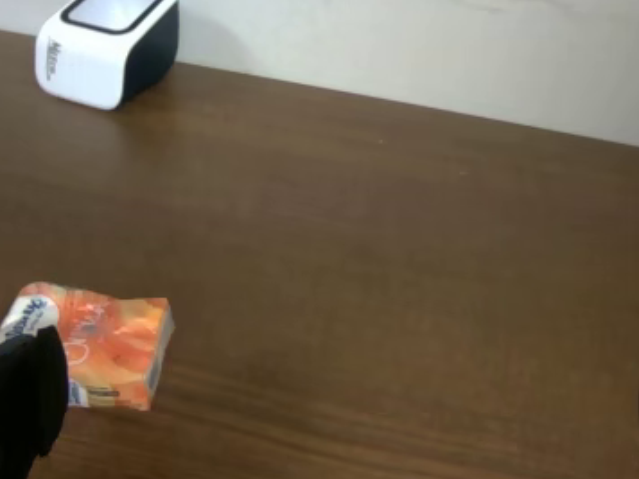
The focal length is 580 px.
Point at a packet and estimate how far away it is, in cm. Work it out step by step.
Location: (115, 330)
Edge pixels: (72, 405), (87, 291)
Size in the image = sqrt((87 - 72)^2 + (405 - 291)^2) = 115 px
Physical size: about 5.4 cm
Depth = focal length * physical size / size in the image = 580 * 5.4 / 115 = 27.2 cm
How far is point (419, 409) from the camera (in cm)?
29.3
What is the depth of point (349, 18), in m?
0.597
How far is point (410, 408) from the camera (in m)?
0.293
